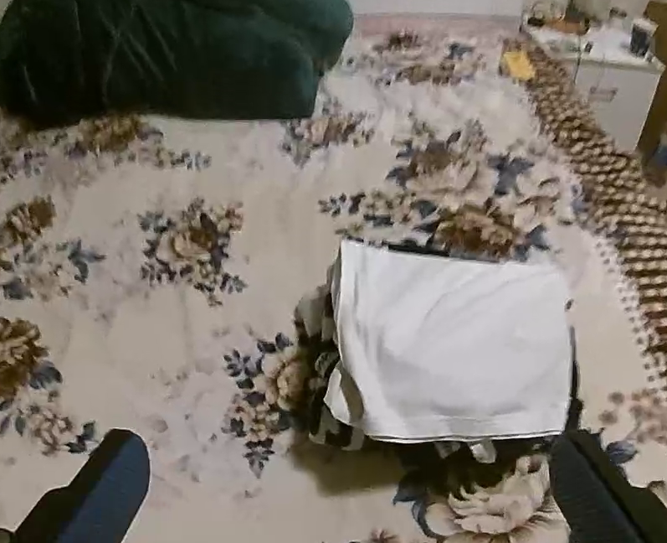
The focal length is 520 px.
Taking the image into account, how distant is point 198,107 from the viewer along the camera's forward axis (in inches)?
40.40

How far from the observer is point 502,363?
1.505 feet

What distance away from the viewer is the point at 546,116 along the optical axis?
1.017m

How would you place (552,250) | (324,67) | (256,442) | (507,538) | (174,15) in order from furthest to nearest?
1. (324,67)
2. (174,15)
3. (552,250)
4. (256,442)
5. (507,538)

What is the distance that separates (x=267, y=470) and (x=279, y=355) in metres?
0.156

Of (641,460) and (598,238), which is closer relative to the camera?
(641,460)

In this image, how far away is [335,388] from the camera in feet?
1.556

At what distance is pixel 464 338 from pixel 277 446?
10.14 inches

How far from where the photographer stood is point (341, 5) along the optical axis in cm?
118.9

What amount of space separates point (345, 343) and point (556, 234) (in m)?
0.475

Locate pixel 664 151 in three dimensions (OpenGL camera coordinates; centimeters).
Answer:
(116.7, 43.3, -149.9)

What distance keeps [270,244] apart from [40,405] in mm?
421

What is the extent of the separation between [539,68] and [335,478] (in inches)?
44.26

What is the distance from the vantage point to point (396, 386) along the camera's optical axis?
17.92 inches

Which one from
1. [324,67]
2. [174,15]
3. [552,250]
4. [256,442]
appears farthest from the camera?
[324,67]

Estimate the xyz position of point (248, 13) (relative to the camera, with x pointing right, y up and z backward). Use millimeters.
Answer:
(-190, 572, -1026)

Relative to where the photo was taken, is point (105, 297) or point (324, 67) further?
point (324, 67)

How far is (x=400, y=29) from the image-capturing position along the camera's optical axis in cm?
135.1

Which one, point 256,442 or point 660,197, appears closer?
point 256,442

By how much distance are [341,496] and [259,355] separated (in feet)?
0.707

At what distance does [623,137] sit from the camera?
5.030 feet

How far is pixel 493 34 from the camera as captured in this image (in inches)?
52.75

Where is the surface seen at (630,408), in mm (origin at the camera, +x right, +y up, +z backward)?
(380, -174, -559)
